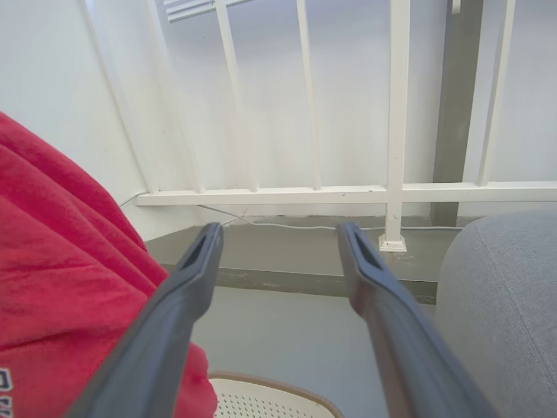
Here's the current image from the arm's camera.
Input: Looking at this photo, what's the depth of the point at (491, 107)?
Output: Approximately 63.5 cm.
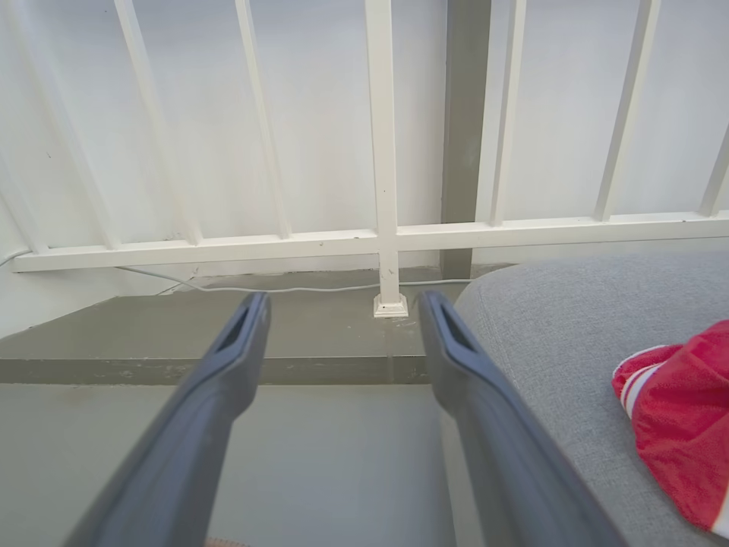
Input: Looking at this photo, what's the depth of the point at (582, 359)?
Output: Approximately 30.3 cm.
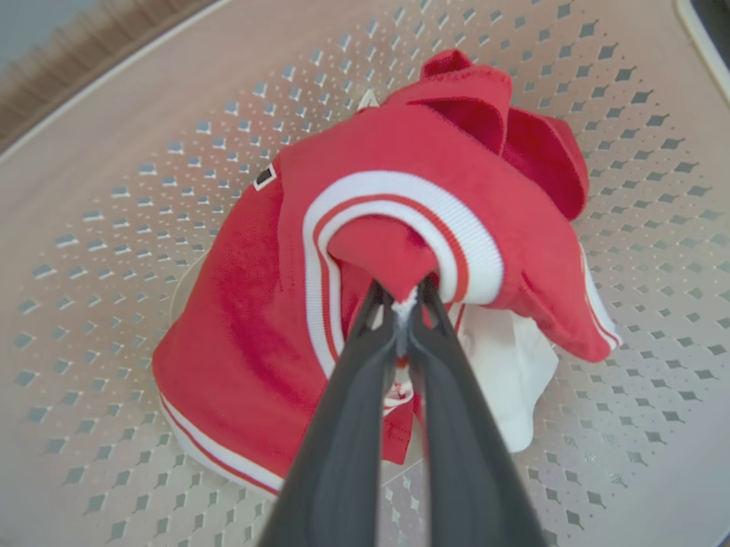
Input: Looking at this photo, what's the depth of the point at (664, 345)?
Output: Approximately 15.9 cm.
